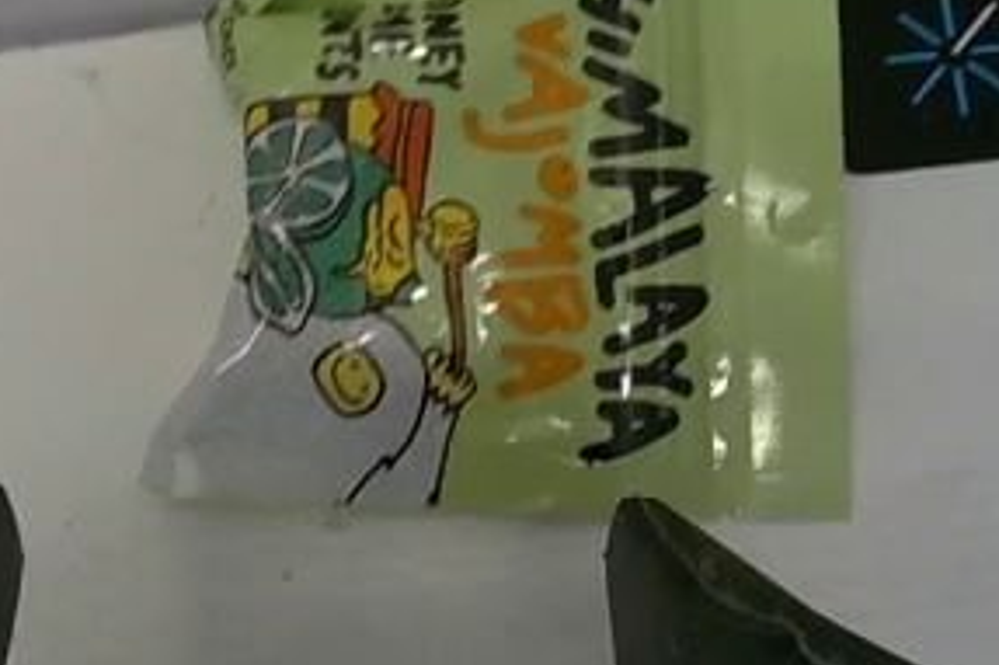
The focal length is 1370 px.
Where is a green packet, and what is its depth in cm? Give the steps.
Position in the image: (541, 287)
Edge pixels: (248, 214), (844, 214)
Size in the image = 844 - 248 = 596 px
Real size: about 8.4 cm
Distance = focal length * real size / size in the image = 1370 * 8.4 / 596 = 19.3 cm
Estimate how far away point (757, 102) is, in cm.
19.4
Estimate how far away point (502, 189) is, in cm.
19.3
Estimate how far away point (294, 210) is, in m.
0.191
